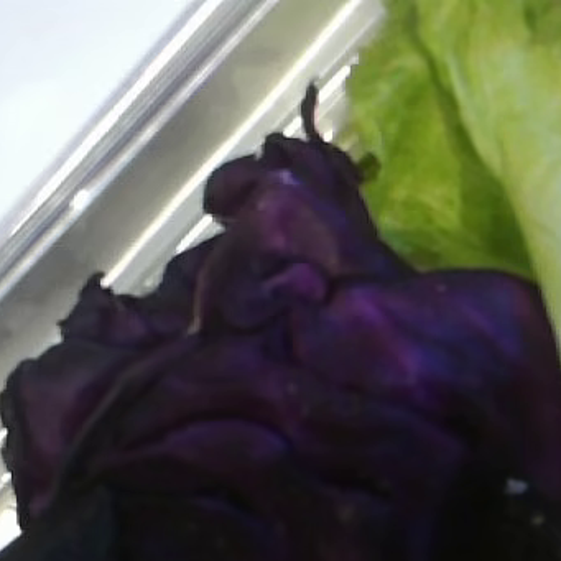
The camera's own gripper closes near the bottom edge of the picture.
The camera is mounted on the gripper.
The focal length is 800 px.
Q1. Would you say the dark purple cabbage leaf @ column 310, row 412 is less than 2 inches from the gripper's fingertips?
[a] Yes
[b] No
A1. [a]

